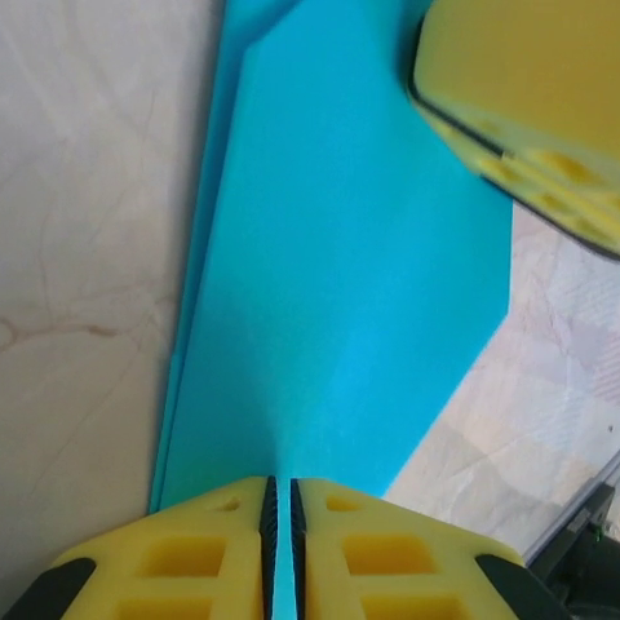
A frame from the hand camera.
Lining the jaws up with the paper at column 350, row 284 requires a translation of 1 centimeter to the right and 4 centimeters up.
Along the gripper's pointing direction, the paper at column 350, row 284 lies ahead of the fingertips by 2 centimeters.
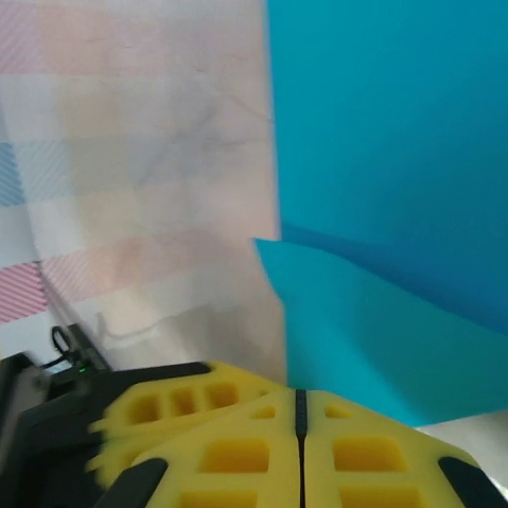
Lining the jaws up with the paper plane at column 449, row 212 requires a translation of 3 centimeters to the right and 4 centimeters up.
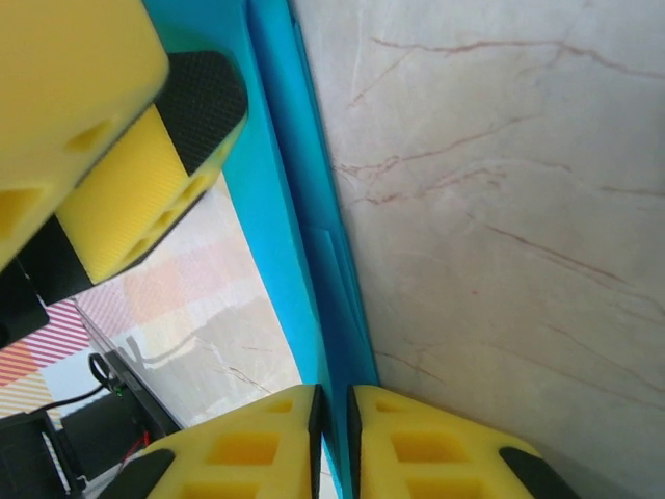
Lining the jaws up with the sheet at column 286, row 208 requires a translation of 1 centimeter to the left and 4 centimeters up.
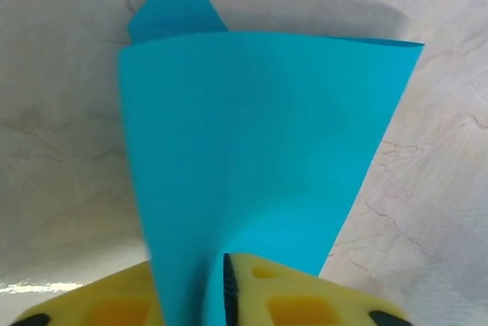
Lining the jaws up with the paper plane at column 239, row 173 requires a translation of 1 centimeter to the right and 2 centimeters up.
